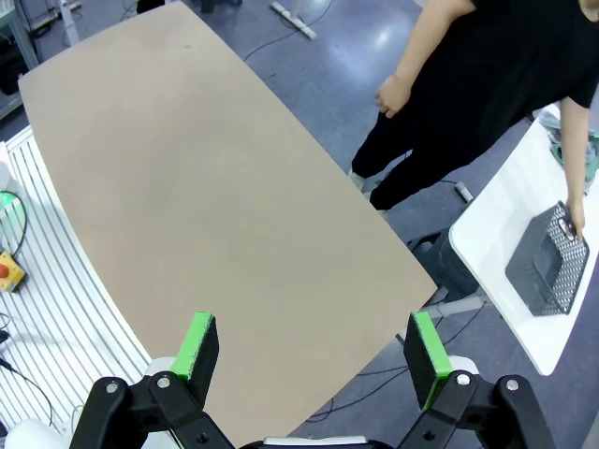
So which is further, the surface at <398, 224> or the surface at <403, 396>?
the surface at <398, 224>
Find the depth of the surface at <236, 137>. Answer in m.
0.781 m
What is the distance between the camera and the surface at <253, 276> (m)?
0.685 m
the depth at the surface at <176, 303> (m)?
0.631 m
